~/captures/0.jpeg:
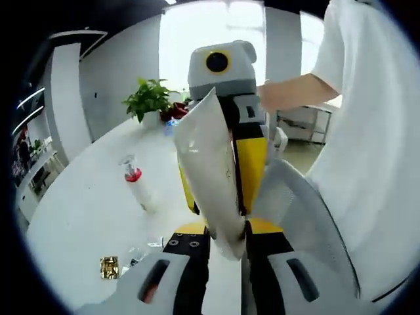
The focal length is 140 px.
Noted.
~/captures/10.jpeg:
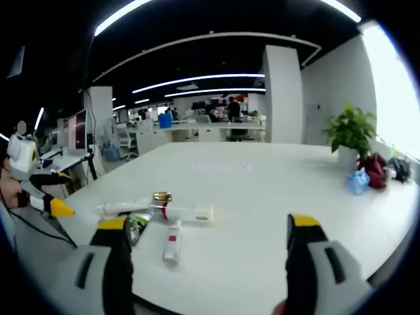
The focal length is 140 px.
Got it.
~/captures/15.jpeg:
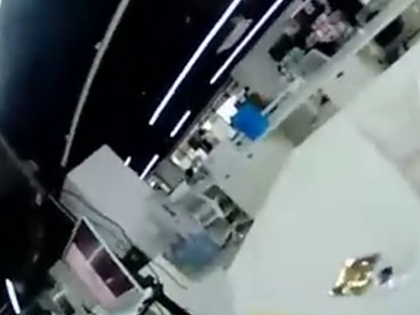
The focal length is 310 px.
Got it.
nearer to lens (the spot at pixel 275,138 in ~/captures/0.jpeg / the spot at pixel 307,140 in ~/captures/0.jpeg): the spot at pixel 275,138 in ~/captures/0.jpeg
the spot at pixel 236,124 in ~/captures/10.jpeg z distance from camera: 3.036 metres
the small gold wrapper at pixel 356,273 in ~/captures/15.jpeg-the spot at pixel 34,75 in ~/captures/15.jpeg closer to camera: the small gold wrapper at pixel 356,273 in ~/captures/15.jpeg
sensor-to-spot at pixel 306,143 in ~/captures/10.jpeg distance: 2.741 metres
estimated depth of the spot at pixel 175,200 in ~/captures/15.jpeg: 3.964 metres
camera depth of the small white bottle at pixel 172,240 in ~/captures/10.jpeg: 0.225 metres
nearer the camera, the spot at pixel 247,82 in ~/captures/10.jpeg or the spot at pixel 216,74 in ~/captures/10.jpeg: the spot at pixel 216,74 in ~/captures/10.jpeg
